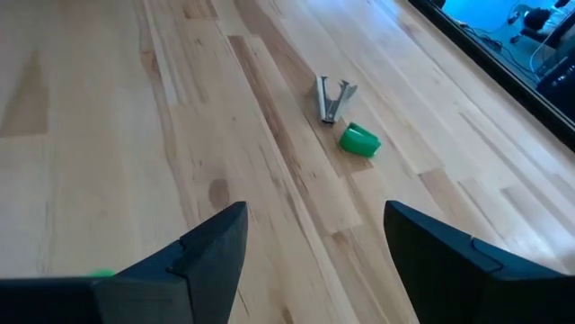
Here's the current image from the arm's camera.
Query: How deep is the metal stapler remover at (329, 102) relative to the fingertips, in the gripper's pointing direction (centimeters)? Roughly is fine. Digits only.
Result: 22
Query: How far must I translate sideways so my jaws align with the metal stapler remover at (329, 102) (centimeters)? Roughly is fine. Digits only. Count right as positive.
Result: +3
